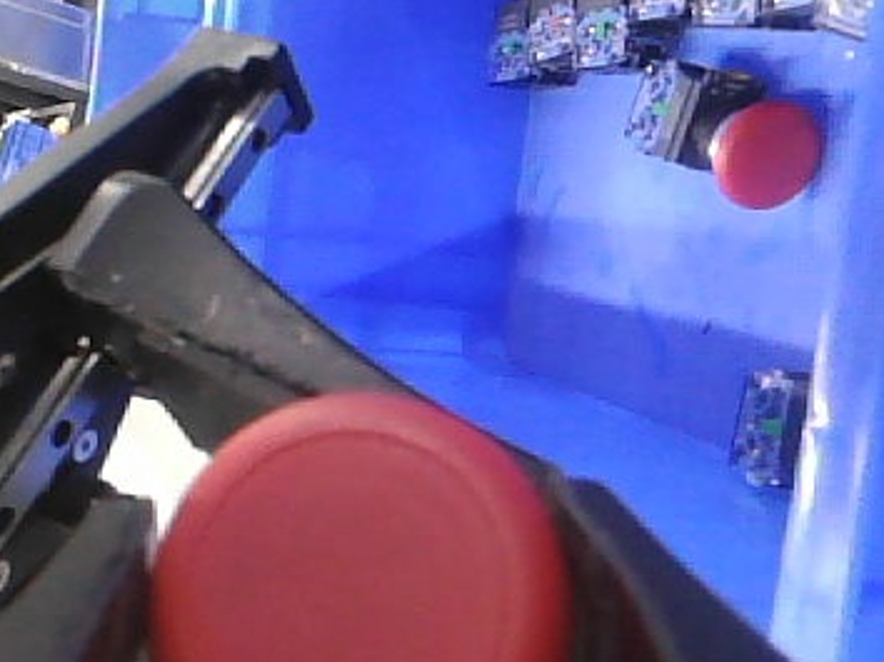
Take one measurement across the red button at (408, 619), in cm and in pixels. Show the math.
Real span ≈ 3.4 cm
Edges: (153, 619), (570, 619)
Span in pixels = 570 - 153 = 417 px
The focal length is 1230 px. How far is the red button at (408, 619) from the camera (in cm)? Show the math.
Distance = focal length * real span / span in pixels = 1230 * 3.4 / 417 = 10.0 cm
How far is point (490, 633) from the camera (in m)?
0.10
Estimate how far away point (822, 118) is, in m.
0.43
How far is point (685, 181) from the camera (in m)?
0.50
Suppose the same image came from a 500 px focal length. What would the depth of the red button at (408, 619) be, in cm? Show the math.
Distance = focal length * real span / span in pixels = 500 * 3.4 / 417 = 4.1 cm
